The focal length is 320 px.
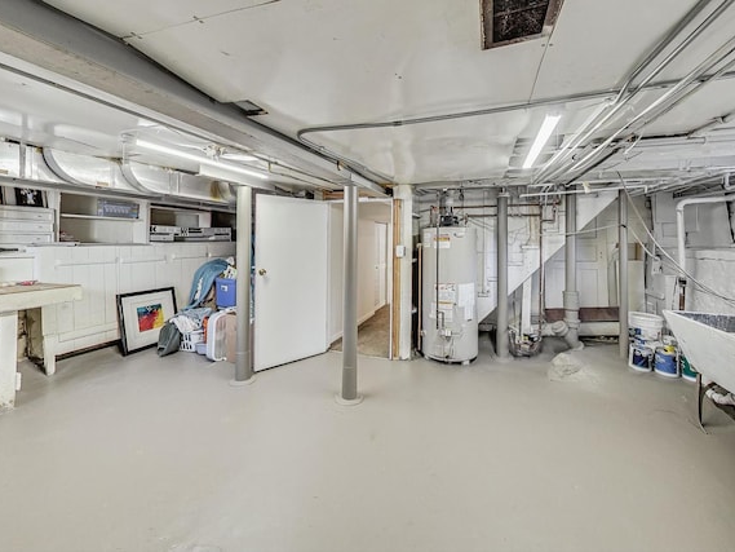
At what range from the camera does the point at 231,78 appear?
1406 mm

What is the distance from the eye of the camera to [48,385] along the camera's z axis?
10.0 feet

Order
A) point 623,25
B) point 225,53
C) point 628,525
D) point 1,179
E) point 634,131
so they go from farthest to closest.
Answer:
point 1,179 → point 634,131 → point 628,525 → point 225,53 → point 623,25

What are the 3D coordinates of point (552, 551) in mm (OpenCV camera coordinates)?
(799, 1184, 1346)

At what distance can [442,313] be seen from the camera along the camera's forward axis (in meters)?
3.54

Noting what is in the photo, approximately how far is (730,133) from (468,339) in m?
2.56

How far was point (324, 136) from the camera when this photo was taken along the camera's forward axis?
2.09 m

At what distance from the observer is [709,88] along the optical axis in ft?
4.55

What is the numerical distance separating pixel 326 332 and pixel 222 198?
202 cm

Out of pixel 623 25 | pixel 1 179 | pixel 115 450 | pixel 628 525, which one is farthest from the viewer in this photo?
pixel 1 179

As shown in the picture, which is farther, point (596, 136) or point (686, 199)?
point (686, 199)

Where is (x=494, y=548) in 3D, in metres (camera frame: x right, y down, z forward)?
(0.56, 1.19, 1.38)

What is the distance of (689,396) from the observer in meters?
2.67

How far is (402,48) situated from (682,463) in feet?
8.97

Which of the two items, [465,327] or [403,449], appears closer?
[403,449]

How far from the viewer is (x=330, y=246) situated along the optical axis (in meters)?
4.03

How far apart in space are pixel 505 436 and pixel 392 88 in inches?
88.8

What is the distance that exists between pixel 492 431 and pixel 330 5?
2.51 metres

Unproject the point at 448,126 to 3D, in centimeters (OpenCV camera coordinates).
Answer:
(48, -87, 186)

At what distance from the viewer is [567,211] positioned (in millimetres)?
3878

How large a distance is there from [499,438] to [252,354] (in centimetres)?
239

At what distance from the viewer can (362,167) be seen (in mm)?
2931

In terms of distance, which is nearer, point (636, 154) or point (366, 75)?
point (366, 75)
